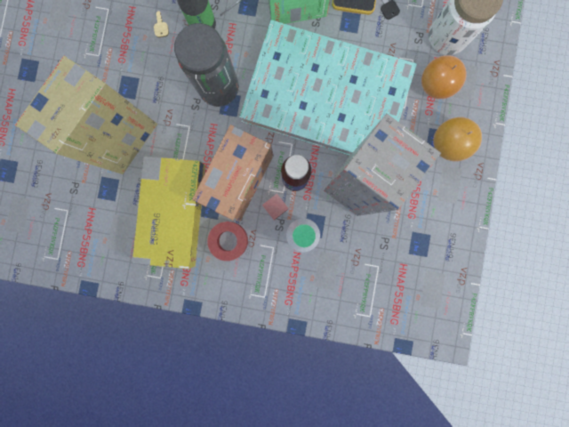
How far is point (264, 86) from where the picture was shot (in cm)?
52.6

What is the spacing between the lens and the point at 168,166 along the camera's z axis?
51.0cm

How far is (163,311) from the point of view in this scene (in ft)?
2.892

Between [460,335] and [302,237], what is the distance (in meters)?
0.323

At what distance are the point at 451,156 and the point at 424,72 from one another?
0.137 metres

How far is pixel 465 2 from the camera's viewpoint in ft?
1.478

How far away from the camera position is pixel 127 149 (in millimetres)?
516

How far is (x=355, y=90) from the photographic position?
52.4 cm

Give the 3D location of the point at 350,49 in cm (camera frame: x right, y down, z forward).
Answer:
(10.5, -26.1, 52.6)

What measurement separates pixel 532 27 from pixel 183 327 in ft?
5.168

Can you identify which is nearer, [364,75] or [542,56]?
[364,75]

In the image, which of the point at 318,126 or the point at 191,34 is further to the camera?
the point at 318,126

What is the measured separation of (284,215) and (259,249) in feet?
0.228

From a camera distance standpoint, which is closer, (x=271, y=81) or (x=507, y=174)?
(x=271, y=81)

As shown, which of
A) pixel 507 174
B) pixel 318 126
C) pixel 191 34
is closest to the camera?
pixel 191 34

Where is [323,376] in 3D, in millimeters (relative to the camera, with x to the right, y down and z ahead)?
(77, 325, 660)

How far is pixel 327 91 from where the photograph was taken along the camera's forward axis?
20.64 inches

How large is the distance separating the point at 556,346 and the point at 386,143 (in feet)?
4.365

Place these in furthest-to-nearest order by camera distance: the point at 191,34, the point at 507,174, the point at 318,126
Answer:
the point at 507,174 → the point at 318,126 → the point at 191,34

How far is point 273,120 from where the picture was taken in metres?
0.524

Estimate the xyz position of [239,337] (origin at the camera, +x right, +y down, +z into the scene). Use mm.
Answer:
(-108, 297, 792)

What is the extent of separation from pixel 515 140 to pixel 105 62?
132.4 centimetres

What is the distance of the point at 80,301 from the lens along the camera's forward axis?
84.9 cm
